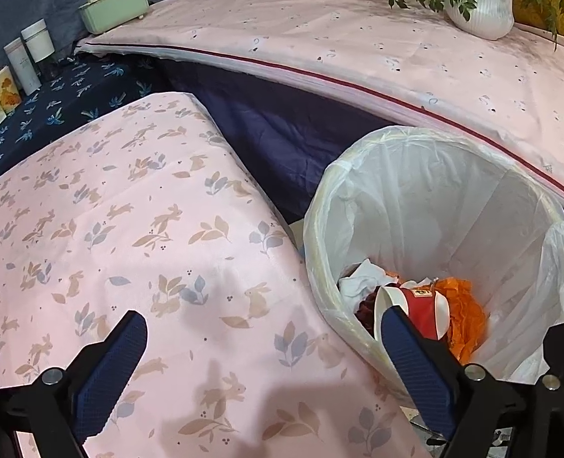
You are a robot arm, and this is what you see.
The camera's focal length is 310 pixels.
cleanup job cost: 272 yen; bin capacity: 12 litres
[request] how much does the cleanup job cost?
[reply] the cleanup job costs 272 yen.
[request] Is pixel (311, 319) or the pale green box at (115, 8) the nearer one?
[reply] pixel (311, 319)
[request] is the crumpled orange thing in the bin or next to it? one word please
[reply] in
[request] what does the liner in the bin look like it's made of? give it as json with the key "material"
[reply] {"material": "plastic"}
[request] Let me know the depth of pixel (104, 169). (Unit: millimeters)
[reply] 312 millimeters
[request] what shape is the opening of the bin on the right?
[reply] the bin's opening is round.
